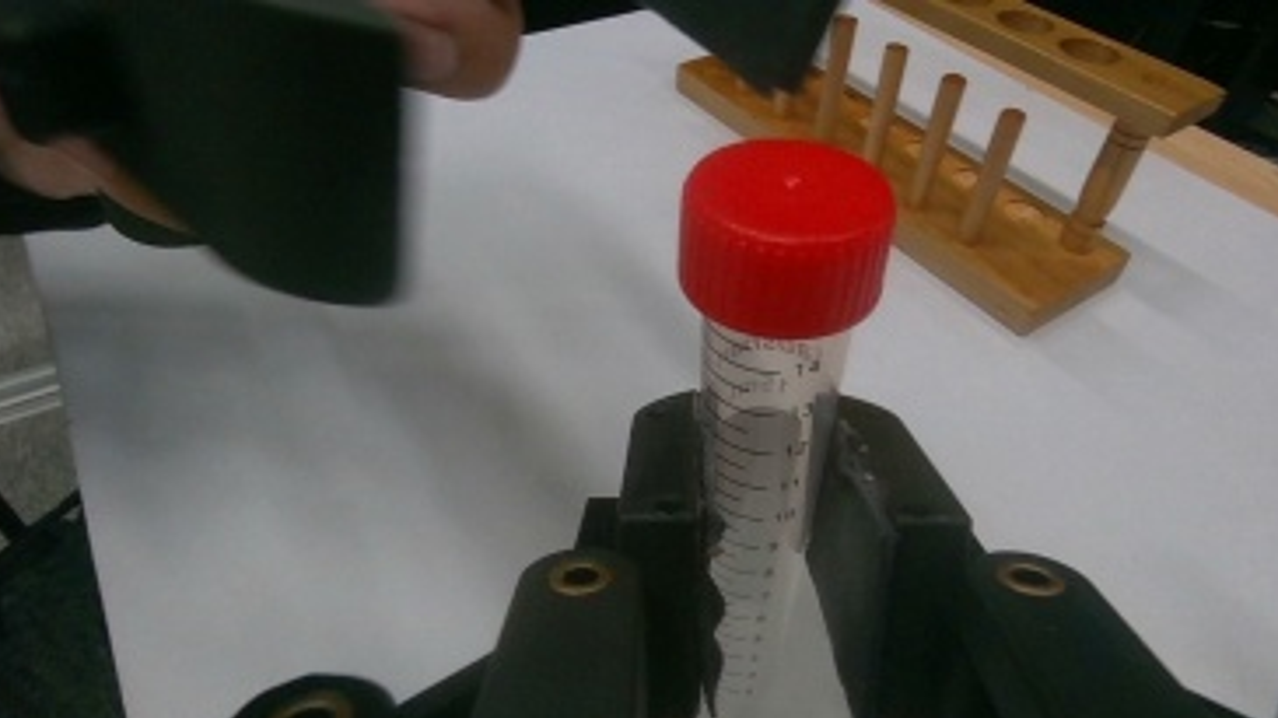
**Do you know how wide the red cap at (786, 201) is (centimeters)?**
Best guess: 1.7 cm.

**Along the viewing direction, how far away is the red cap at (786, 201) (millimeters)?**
It's 61 mm away.

